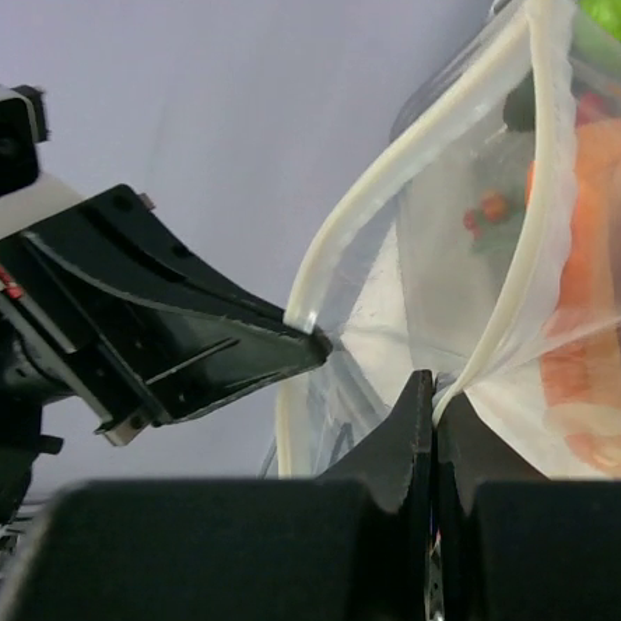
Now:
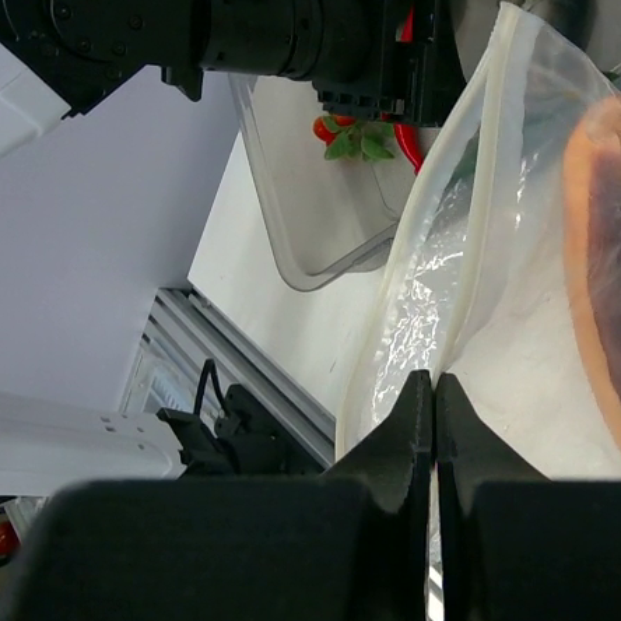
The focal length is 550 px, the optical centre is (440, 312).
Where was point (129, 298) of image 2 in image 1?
hidden
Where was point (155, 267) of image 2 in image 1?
hidden
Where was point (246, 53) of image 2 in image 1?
moved
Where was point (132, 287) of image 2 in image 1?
hidden
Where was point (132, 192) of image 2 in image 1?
[302, 259]
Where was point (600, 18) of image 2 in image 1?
out of view
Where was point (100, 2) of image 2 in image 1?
moved
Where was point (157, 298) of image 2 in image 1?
hidden
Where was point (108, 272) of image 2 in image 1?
hidden
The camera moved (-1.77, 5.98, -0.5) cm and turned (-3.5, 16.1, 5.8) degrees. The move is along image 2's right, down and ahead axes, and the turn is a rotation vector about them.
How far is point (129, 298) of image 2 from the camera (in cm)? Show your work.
In image 1: hidden, so can't triangulate
Depth ≈ 71.8 cm
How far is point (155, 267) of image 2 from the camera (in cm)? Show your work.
In image 1: hidden, so can't triangulate
Depth ≈ 72.3 cm
